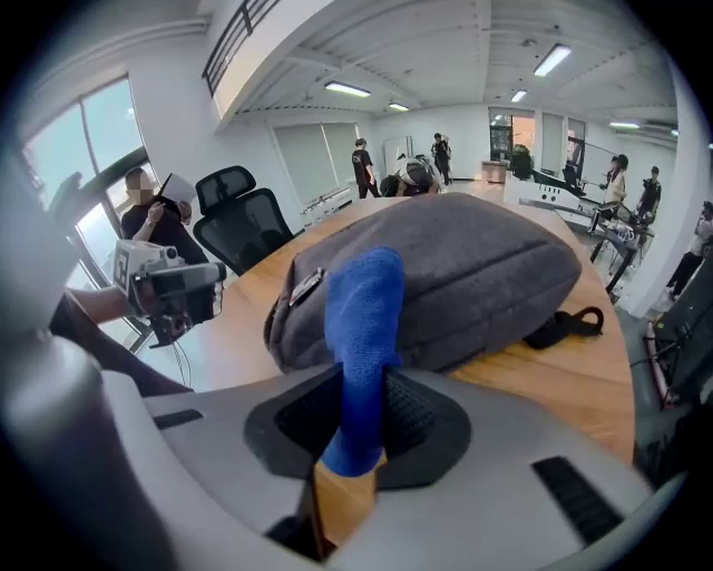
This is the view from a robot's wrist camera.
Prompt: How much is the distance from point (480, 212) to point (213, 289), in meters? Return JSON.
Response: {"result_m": 0.356}

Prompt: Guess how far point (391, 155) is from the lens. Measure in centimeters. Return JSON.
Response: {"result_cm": 498.4}

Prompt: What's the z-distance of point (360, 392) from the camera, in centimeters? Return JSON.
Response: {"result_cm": 8.7}

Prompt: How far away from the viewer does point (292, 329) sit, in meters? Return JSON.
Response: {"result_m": 0.179}

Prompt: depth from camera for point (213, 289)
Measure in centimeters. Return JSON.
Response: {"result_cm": 19.2}

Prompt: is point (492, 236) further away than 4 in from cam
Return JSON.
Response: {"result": true}

